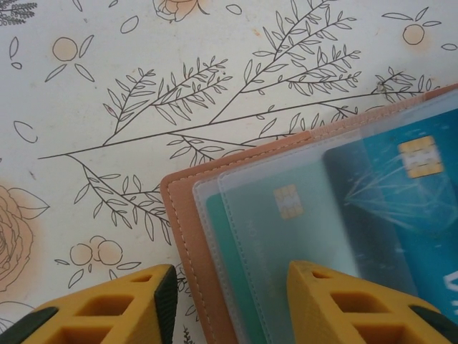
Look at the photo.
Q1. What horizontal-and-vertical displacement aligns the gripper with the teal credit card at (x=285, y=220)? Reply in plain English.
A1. The move is 1.8 cm to the right and 1.6 cm up.

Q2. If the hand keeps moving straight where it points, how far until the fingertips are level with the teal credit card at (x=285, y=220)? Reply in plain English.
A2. About 0.9 cm along the axis.

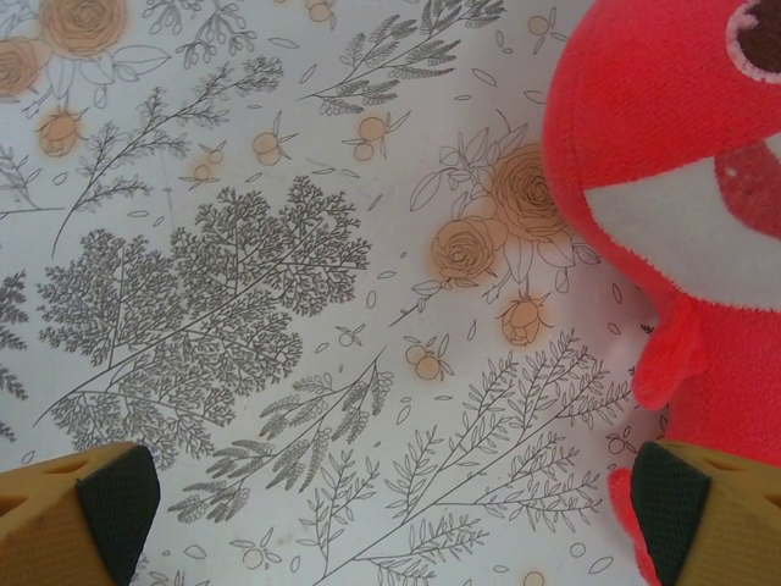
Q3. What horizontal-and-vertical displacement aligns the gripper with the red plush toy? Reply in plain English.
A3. The move is 7.1 cm to the right and 5.4 cm up.

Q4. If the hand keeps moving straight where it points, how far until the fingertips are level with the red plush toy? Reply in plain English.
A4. About 6.3 cm along the axis.

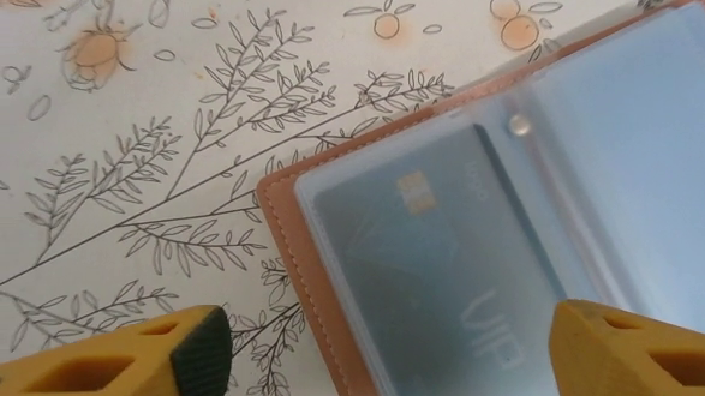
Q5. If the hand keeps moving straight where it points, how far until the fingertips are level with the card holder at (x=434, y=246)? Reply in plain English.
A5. About 3.9 cm along the axis.

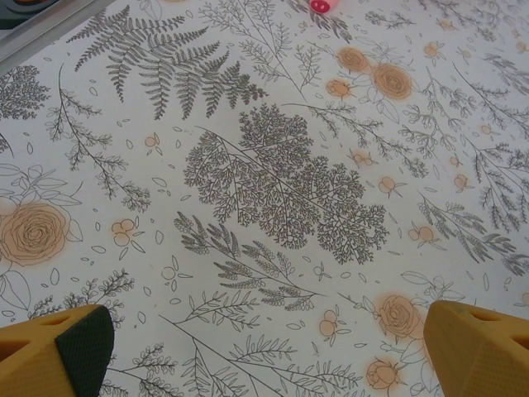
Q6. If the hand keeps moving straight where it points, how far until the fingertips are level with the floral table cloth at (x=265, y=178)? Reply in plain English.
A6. About 15.4 cm along the axis.

